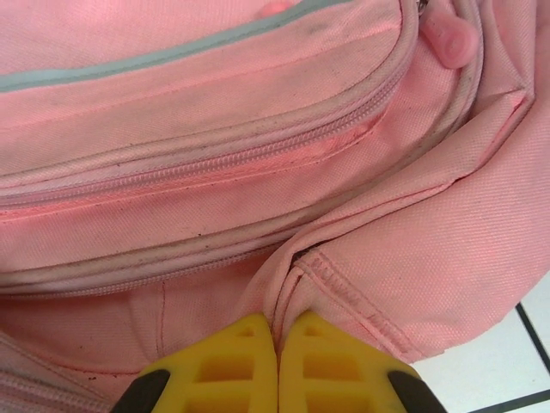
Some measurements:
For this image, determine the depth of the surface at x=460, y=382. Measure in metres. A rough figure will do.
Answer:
~0.17 m
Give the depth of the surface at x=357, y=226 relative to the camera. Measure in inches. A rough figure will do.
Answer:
~4 in
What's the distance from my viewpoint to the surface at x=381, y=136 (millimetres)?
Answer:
~133 mm
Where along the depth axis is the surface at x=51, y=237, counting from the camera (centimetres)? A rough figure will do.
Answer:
~13 cm
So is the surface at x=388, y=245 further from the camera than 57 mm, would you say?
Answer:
yes
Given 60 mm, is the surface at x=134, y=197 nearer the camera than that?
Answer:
no
